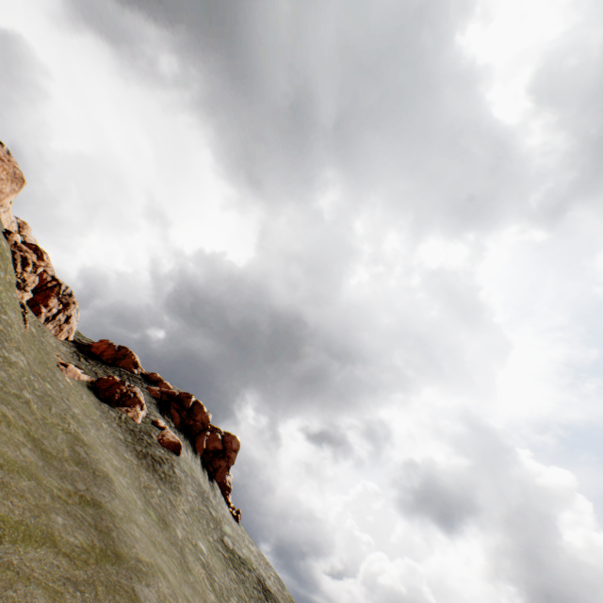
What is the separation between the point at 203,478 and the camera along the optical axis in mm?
39844

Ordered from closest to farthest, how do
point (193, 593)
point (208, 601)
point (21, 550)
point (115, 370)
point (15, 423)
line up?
point (21, 550) < point (15, 423) < point (193, 593) < point (208, 601) < point (115, 370)

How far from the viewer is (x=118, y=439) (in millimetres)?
25312

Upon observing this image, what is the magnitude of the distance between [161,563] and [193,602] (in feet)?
10.7

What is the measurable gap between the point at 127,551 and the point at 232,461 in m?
41.1

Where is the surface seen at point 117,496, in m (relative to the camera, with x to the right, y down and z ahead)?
(-9.51, 10.05, 15.57)

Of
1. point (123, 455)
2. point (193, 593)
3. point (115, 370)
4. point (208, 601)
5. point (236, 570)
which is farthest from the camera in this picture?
point (115, 370)

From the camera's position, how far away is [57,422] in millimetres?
17234

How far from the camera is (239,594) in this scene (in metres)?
22.4

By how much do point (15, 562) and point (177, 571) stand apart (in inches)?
440

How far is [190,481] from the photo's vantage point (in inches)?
1160

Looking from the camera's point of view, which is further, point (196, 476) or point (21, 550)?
point (196, 476)

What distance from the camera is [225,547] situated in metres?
26.5

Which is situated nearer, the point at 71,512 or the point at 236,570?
the point at 71,512

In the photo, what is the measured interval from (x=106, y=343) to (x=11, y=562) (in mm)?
43985

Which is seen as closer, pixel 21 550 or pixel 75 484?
pixel 21 550

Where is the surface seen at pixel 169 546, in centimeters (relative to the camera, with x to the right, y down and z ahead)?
(-771, 1430, 1756)

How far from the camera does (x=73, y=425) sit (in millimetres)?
18797

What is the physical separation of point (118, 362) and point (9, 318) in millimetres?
24002

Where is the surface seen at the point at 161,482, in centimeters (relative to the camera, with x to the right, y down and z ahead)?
(-1167, 1512, 2514)

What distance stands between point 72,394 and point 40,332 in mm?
11463

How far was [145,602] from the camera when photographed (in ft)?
34.0

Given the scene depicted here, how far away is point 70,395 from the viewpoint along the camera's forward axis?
2384 centimetres
